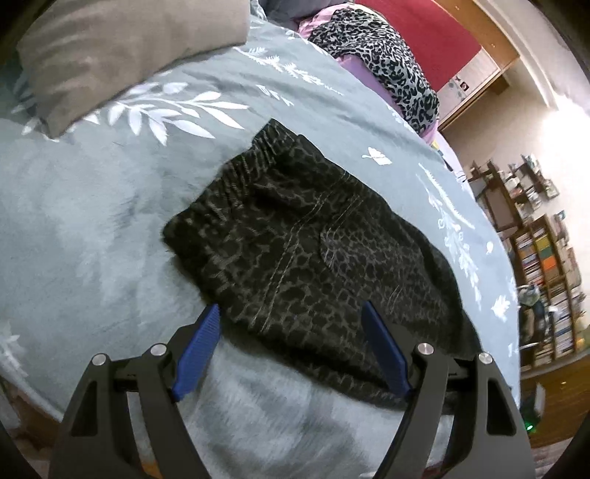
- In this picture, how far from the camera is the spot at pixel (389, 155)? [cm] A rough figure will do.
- 42 centimetres.
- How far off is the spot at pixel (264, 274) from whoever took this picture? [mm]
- 149 millimetres.
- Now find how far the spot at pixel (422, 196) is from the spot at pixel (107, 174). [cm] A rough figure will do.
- 53 centimetres.
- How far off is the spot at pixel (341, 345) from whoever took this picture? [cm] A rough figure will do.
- 15 centimetres.
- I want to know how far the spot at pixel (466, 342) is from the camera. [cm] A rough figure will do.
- 25 centimetres.
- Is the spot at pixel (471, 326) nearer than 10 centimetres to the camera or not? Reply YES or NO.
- NO.
